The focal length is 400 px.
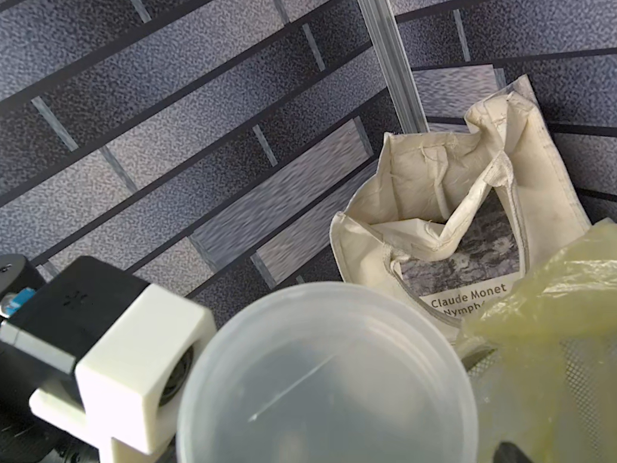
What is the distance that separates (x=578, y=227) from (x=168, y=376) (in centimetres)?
53.1

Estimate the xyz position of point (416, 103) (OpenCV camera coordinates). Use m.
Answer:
(0.206, -0.223, 0.745)

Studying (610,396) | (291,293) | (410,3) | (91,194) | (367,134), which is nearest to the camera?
(291,293)

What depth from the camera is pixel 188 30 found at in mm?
584

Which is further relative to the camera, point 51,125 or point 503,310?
point 51,125

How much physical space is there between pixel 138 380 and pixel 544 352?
0.23 meters

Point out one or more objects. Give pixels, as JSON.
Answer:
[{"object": "jar", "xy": [327, 423]}]

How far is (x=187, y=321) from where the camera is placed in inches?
4.36

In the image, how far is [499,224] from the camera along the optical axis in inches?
21.60

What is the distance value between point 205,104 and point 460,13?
0.39 meters

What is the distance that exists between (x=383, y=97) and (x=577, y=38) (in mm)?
343

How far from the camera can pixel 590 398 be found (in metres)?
0.24

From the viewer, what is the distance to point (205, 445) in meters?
0.08

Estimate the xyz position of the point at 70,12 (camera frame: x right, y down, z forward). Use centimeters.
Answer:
(-29.3, -25.3, 52.3)

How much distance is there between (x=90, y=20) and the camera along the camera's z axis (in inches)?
20.99

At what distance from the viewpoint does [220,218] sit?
67.6 centimetres

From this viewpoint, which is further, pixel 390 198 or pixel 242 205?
pixel 242 205

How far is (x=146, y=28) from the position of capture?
0.56 m
